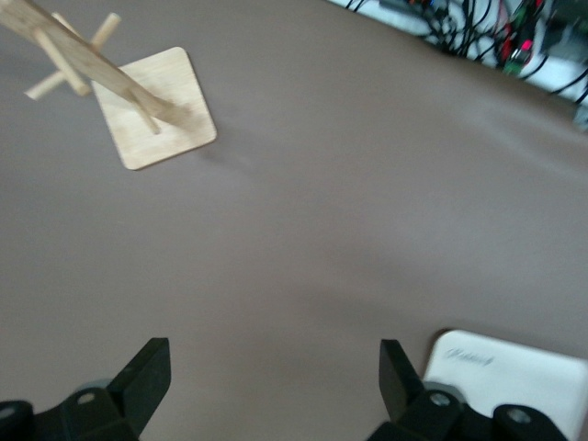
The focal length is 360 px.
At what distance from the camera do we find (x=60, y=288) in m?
0.609

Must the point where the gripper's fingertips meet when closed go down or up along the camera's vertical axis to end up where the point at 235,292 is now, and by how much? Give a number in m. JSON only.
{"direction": "down", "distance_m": 0.057}

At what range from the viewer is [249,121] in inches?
23.77

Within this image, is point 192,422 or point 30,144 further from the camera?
point 192,422

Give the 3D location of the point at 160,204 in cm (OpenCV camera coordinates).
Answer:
(-23.3, -3.4, 60.7)

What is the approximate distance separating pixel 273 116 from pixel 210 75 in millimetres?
124

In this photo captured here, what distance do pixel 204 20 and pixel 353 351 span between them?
62.6 centimetres

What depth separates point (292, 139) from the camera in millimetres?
609

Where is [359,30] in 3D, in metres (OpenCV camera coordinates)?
(0.107, -0.329, 0.600)

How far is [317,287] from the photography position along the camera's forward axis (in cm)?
63.0

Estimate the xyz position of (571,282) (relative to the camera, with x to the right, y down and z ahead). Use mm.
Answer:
(506, 107, 651)

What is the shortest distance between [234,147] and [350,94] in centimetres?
21.8

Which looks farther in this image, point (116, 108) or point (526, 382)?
point (526, 382)

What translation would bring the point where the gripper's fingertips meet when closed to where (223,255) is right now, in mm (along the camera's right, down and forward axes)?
(-117, -8, 454)

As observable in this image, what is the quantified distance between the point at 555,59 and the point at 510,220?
0.295 m

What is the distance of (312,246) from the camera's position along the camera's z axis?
624mm

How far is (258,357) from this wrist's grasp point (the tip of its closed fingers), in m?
0.505

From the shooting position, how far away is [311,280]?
0.628 m

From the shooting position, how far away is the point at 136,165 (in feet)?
1.941

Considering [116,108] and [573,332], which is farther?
[573,332]

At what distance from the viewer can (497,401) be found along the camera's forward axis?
65.7 centimetres

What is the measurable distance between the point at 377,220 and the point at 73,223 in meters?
0.523

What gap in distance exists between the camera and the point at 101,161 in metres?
0.597

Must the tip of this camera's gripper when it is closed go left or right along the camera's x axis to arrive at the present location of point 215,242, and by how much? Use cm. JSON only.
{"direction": "left", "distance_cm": 13.0}

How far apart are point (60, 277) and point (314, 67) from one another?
0.564 m
